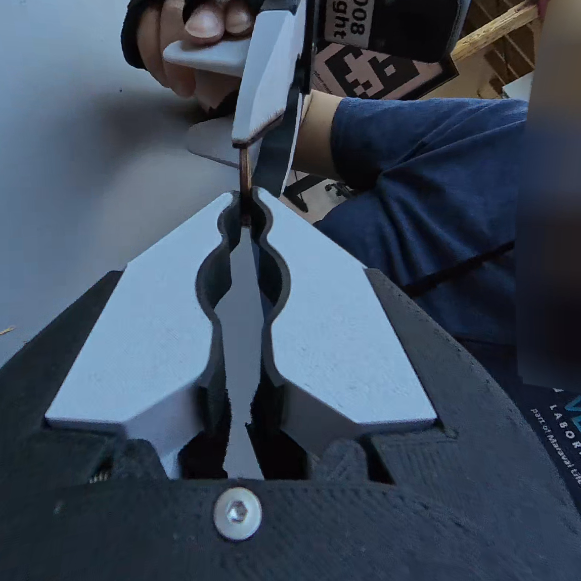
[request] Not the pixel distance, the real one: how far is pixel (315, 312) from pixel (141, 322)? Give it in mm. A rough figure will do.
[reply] Straight line: 35 millimetres.
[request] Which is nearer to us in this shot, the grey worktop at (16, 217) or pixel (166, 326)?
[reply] I'd say pixel (166, 326).
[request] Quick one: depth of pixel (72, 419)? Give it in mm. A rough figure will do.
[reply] Approximately 65 millimetres.
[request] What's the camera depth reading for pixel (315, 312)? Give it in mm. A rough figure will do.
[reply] 87 millimetres, roughly.
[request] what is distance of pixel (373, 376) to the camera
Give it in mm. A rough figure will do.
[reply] Roughly 76 millimetres.
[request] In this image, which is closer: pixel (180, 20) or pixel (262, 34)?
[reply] Pixel (262, 34) sits closer.
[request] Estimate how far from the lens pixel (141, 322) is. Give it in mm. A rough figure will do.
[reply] Looks like 81 millimetres.
